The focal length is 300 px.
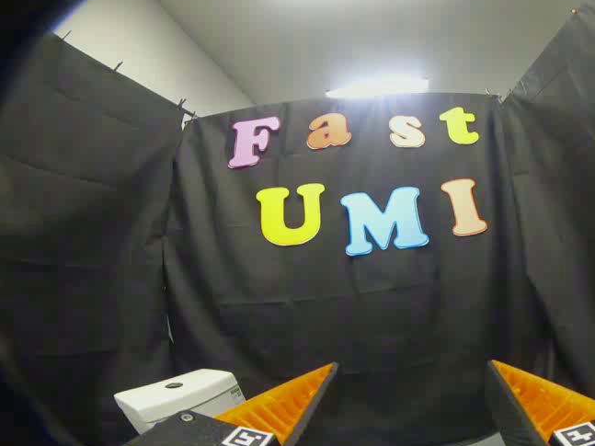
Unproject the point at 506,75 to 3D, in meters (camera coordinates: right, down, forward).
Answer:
(2.056, -1.972, 2.367)

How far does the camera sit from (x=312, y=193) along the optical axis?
1434 millimetres

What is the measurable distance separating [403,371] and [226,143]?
5.330ft

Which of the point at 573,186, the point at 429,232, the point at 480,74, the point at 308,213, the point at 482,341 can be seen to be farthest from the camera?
the point at 480,74

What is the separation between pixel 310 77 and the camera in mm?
3376

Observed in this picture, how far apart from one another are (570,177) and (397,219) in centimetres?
73.9

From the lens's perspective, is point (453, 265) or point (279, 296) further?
point (279, 296)

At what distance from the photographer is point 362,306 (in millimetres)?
1125

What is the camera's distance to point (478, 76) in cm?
254.6

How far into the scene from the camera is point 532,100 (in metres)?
0.979

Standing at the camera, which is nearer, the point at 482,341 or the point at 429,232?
the point at 482,341

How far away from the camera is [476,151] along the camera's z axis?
1.259 metres

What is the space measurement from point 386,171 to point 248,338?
41.99 inches

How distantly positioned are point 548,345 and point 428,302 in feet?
1.772

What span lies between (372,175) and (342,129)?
0.402 m

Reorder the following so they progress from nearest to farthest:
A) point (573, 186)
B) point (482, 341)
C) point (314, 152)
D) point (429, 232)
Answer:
point (573, 186) < point (482, 341) < point (429, 232) < point (314, 152)

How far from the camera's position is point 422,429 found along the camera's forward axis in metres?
0.864

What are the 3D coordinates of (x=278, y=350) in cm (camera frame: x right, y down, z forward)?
(-12.0, 58.9, 116.1)

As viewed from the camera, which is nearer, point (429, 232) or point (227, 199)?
point (429, 232)

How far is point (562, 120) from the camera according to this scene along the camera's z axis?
0.762 metres

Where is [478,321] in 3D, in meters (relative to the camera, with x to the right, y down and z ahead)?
(0.678, 0.450, 0.958)

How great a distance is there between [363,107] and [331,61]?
198.4 cm

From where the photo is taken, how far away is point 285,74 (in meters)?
3.408
